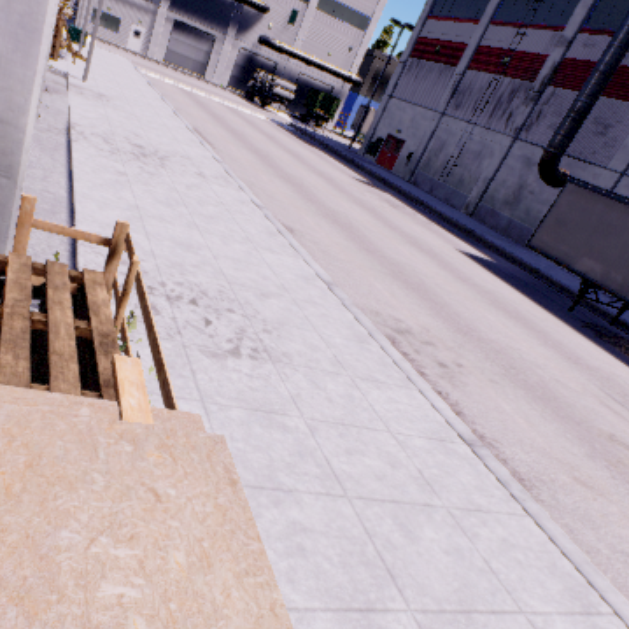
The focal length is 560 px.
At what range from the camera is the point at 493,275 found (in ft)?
75.2

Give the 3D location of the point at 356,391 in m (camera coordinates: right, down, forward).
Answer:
(0.52, 1.07, 7.69)

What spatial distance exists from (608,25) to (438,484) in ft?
115

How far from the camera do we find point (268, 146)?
32826 millimetres

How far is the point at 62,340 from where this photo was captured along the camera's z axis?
3.53 m

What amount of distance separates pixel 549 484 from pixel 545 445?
1345 millimetres

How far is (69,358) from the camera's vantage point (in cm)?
338

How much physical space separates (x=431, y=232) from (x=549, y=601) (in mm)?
22951

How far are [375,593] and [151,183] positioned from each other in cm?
1135

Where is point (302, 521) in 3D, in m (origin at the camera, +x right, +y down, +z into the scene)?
(-0.12, 1.82, 4.78)

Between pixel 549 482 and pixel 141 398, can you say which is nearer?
pixel 141 398

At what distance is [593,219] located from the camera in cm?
2254

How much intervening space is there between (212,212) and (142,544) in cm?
1202

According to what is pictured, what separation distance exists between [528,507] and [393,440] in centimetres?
168

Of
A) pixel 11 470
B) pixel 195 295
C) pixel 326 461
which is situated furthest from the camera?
pixel 195 295

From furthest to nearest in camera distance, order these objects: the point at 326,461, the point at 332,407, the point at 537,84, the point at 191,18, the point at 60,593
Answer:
the point at 191,18
the point at 537,84
the point at 332,407
the point at 326,461
the point at 60,593

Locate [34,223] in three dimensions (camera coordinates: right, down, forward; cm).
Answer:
(-302, -98, 577)

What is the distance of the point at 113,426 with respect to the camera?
2199mm

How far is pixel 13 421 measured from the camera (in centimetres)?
196

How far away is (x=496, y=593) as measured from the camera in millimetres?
5102

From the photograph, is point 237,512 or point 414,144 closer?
point 237,512

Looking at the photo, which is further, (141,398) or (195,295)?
(195,295)

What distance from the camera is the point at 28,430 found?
1.96 metres
